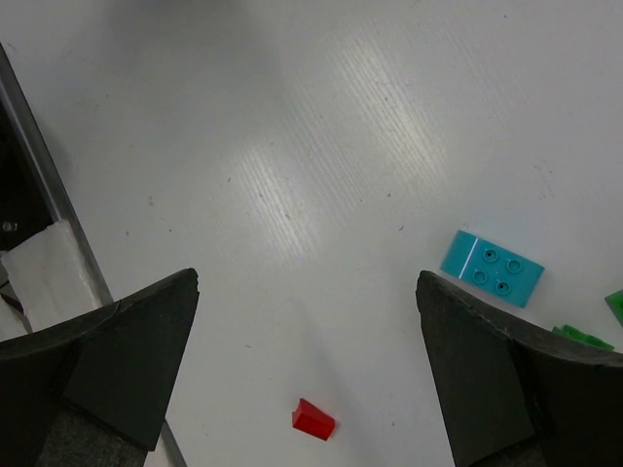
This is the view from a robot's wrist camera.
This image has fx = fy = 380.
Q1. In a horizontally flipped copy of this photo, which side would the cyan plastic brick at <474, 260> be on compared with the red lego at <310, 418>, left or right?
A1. left

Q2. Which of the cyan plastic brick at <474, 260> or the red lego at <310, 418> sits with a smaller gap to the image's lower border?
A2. the red lego

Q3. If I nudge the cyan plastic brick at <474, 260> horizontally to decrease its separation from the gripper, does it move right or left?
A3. left

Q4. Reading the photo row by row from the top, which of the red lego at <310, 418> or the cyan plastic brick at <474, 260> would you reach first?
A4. the cyan plastic brick

